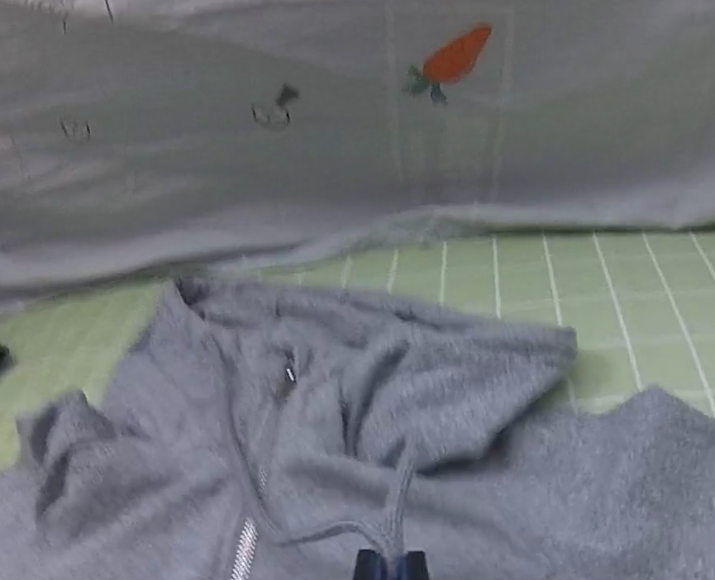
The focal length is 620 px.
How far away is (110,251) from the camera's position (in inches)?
22.39

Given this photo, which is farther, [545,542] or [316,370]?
[316,370]

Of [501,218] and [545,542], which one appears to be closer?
[545,542]

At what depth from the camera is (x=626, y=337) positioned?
342 millimetres

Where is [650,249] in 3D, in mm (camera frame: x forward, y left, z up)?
(412, -208, 36)

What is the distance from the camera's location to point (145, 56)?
0.420 metres

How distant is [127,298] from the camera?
55.0 cm

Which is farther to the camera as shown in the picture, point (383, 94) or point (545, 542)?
point (383, 94)

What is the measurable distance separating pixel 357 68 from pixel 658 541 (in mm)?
340

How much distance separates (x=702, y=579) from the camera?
7.98 inches

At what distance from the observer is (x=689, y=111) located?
377 mm

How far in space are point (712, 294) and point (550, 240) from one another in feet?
0.427

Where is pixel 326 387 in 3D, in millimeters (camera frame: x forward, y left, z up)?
(320, 16, -50)

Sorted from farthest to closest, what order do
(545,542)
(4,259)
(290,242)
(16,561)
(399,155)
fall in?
(4,259) → (290,242) → (399,155) → (16,561) → (545,542)

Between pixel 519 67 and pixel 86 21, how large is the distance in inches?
12.16

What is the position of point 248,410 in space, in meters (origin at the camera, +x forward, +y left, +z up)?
(0.337, 0.061, -0.066)

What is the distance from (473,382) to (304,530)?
0.358 feet

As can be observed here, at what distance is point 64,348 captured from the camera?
0.508m

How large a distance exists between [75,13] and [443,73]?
0.271 m

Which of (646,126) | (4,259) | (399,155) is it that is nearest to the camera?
(646,126)

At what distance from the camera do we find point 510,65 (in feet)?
1.269

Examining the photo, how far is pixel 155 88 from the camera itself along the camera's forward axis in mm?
444

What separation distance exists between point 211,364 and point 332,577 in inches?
7.06
